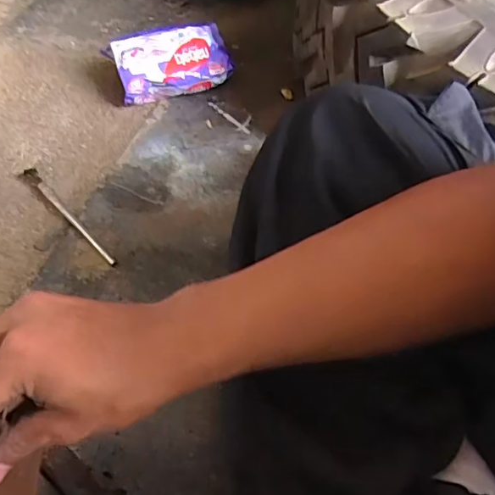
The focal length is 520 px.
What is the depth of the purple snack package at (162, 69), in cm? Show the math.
Opposite edges: (117, 73), (227, 50)
True size ≈ 15.3 cm
Size in the image = √((227 - 117)² + (73 - 50)²) = 112 px
Distance = focal length × true size / size in the image = 520 × 15.3 / 112 = 71.0 cm
